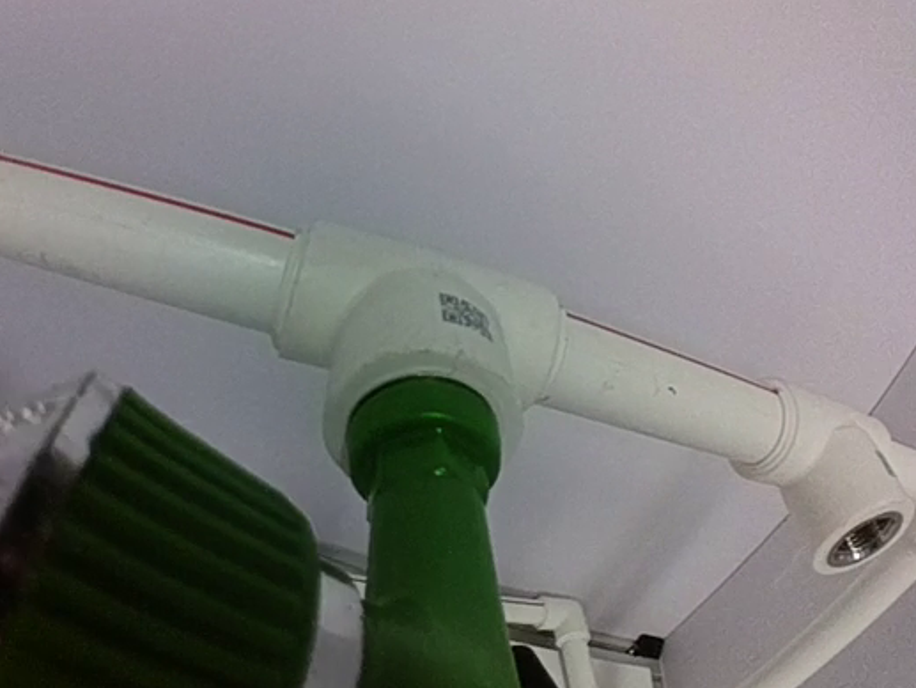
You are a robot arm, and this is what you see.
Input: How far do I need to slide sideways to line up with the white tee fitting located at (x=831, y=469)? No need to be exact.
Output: Around 0.12 meters right.
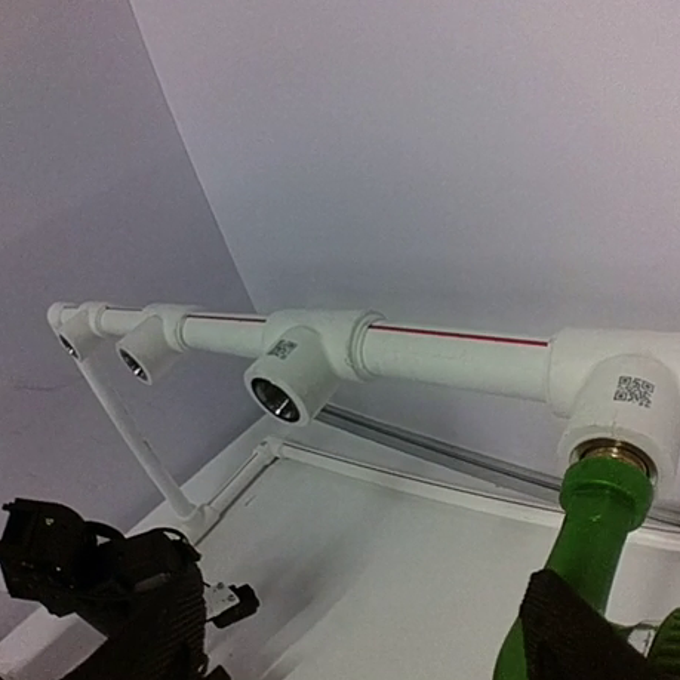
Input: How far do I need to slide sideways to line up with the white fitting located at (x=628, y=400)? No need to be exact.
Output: Around 0.07 meters right.
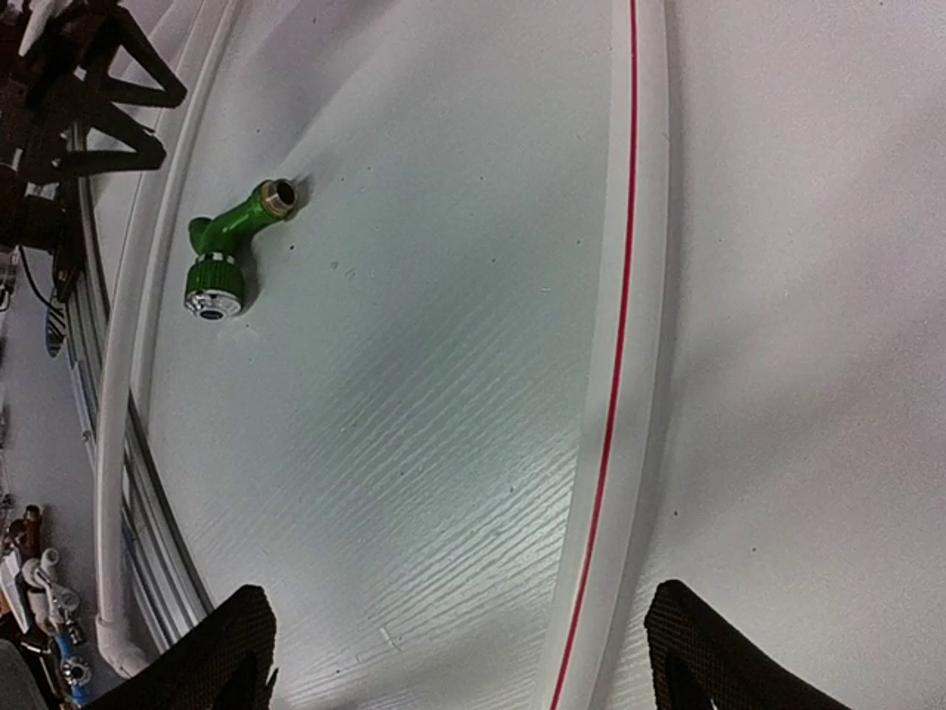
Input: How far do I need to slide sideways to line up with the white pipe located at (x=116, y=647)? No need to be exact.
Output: Around 0.31 meters left.
